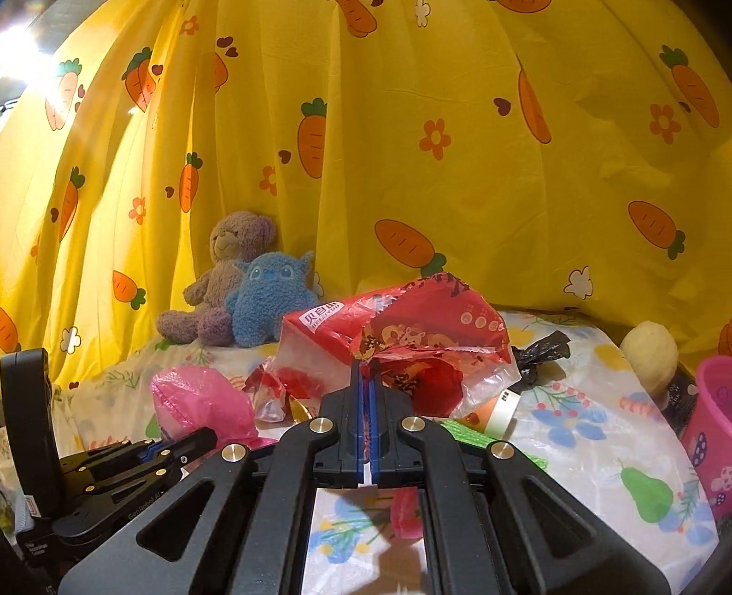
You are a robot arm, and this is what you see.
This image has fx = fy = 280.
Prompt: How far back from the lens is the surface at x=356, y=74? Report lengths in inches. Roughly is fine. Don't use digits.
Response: Eighteen inches.

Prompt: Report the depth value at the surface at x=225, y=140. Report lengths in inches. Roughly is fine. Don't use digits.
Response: Twenty-four inches.

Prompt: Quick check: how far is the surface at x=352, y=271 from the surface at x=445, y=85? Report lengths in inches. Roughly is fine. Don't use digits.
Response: Sixteen inches.

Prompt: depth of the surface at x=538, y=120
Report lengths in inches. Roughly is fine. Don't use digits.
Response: Thirteen inches.

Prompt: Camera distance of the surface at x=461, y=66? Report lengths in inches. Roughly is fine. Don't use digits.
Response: Fourteen inches.

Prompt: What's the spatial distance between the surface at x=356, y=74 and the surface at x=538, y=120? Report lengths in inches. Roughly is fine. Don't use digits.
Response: Fourteen inches.

